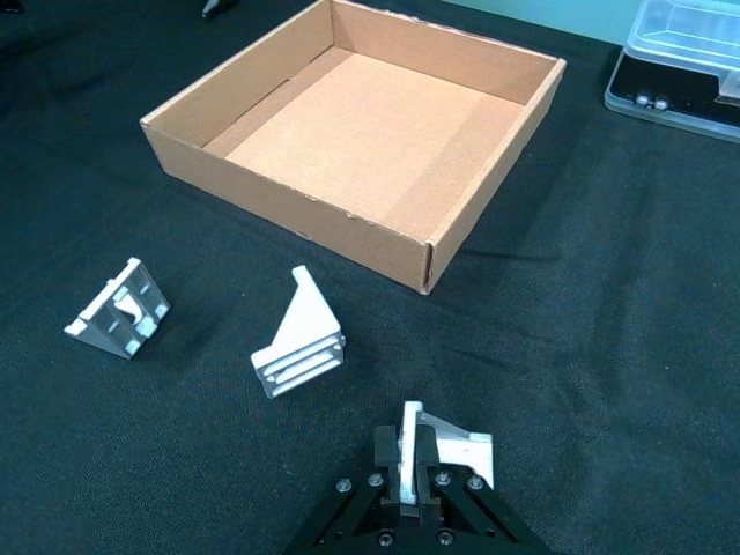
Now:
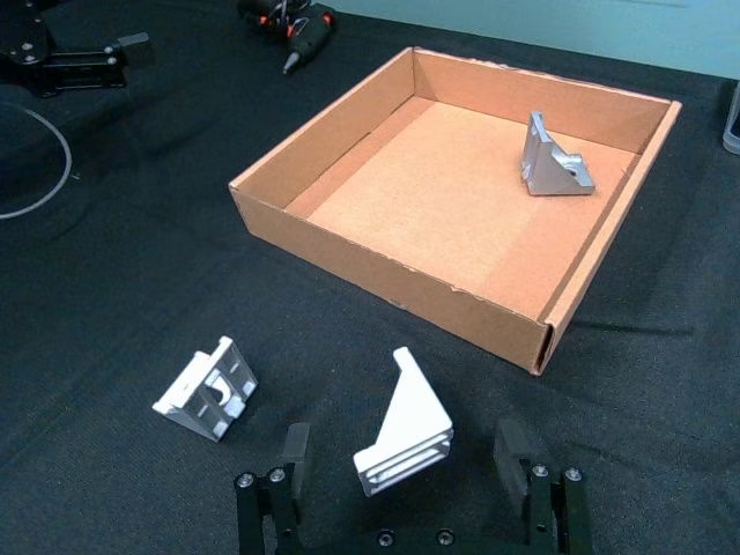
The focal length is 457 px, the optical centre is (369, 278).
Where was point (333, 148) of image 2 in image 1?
[250, 92]
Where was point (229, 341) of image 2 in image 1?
[137, 262]
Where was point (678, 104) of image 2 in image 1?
[562, 61]
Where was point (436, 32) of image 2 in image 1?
out of view
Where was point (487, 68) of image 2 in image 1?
[399, 20]
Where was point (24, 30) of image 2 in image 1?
out of view
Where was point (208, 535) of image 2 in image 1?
[120, 439]
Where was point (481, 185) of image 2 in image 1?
[390, 131]
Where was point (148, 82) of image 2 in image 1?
[54, 17]
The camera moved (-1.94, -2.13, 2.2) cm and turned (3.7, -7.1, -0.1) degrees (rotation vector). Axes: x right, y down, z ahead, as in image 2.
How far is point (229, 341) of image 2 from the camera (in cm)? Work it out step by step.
In image 1: (137, 262)
Lens distortion: small
With the camera's turn undone = (137, 262) rotated by (-3.7, 7.1, 0.1) degrees = (204, 291)
Shift in y = 291 − 341 = -50 px
Pixels from centre = 291 − 278 = 13 px
Depth = (focal length × move down − pixels from centre × move ahead) ÷ shift = (457 × (-2.13) − 13 × 2.2) ÷ (-50) = (-973.41 − 28.6) ÷ (-50) = -1002.01 ÷ (-50) = 20.0 cm
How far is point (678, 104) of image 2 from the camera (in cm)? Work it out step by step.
In image 1: (562, 61)
Lens distortion: small
With the camera's turn undone = (562, 61) rotated by (-3.7, 7.1, 0.1) degrees = (626, 84)
Shift in x = 626 − 678 = -52 px
Pixels from centre = 626 − 369 = 257 px
Depth = (focal length × move right − pixels from centre × move ahead) ÷ shift = (457 × (-1.94) − 257 × 2.2) ÷ (-52) = (-886.58 − 565.4) ÷ (-52) = -1451.98 ÷ (-52) = 27.9 cm
